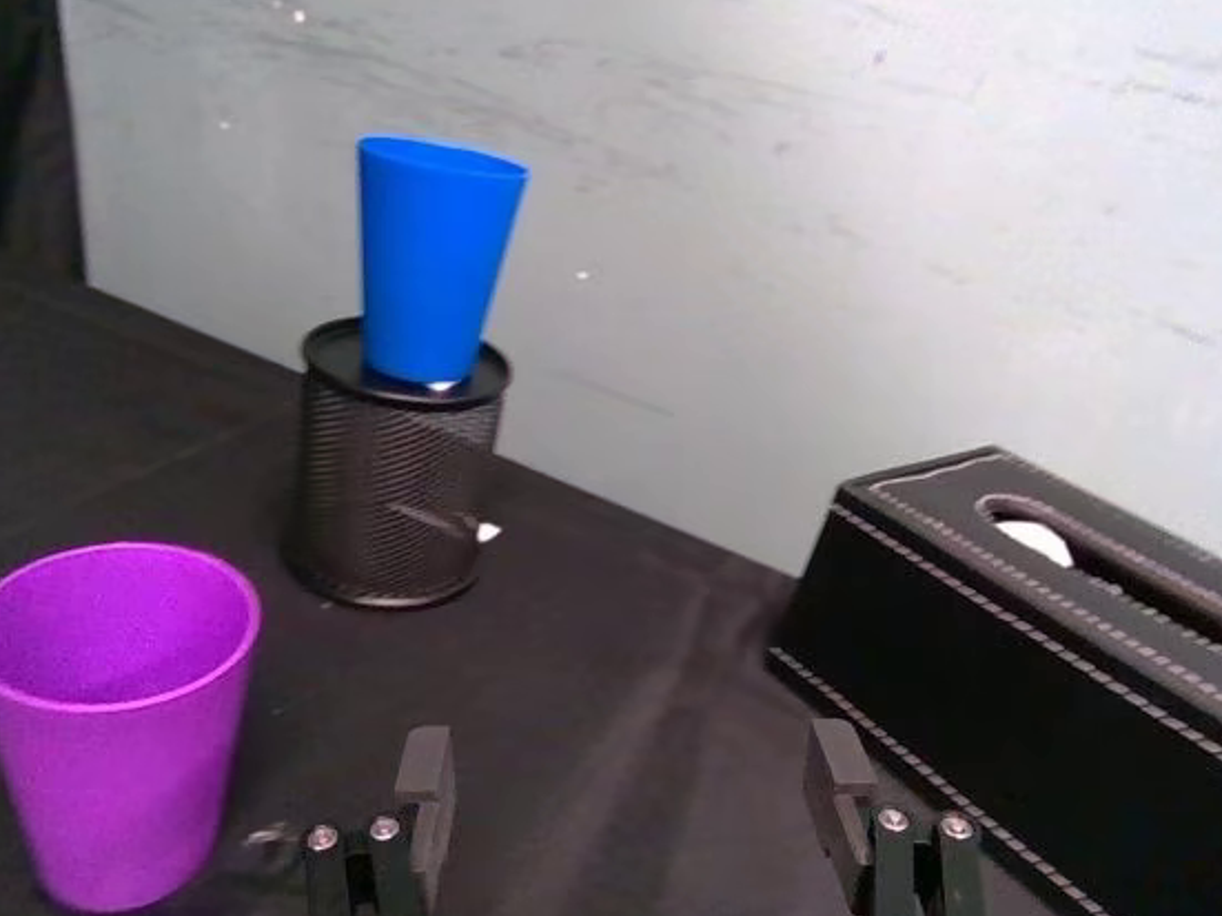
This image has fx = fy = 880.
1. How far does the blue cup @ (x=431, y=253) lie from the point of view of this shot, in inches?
Roughly 12.1 in.
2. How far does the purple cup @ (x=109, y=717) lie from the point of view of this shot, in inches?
Roughly 7.1 in.
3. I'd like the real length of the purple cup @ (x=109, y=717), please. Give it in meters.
Best guess, 0.093 m.
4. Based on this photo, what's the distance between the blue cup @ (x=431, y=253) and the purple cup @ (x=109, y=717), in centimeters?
approx 18.5 cm
